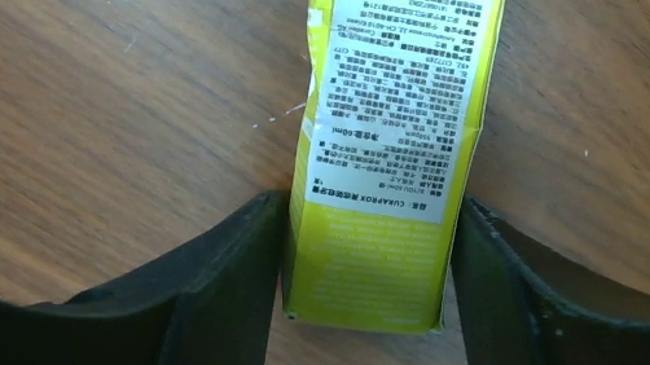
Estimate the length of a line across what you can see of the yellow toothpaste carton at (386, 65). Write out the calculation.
True size ≈ 4.0 cm
Endpoints: (312, 55), (488, 80)
Size in pixels = √((488 - 312)² + (80 - 55)²) = 178 px
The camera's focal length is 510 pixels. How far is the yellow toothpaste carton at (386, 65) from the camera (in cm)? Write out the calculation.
Depth = focal length · true size / size in pixels = 510 · 4.0 / 178 = 11.5 cm
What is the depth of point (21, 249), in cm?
15.7
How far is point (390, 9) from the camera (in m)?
0.110
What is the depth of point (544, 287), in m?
0.077
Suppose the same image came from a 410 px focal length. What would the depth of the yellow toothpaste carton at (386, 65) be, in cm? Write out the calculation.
Depth = focal length · true size / size in pixels = 410 · 4.0 / 178 = 9.2 cm
